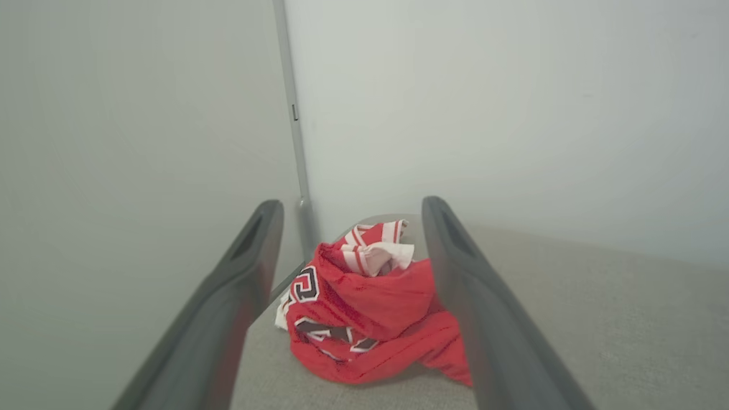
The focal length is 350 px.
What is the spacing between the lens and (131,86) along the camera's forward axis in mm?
462

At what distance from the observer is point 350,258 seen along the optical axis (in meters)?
0.32

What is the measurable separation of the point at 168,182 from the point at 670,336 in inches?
25.40

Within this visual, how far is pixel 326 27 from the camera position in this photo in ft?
2.19

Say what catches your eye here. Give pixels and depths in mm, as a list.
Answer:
- garment [370,317]: 286 mm

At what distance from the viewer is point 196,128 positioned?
0.57m

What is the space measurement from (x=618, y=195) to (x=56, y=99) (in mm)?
808

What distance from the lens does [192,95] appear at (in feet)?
1.80

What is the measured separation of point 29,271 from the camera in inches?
15.88

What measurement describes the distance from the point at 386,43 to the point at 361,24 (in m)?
0.06

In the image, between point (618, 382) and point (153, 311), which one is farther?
point (153, 311)

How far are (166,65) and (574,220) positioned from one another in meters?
0.71

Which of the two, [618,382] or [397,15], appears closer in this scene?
[618,382]

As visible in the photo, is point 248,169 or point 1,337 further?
point 248,169

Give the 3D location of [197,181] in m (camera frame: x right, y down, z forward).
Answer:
(-0.281, -0.040, 0.589)

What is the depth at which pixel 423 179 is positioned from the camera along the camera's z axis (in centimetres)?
72.4

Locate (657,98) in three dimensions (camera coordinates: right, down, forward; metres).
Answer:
(0.431, -0.156, 0.491)

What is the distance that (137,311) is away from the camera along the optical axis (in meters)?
0.54
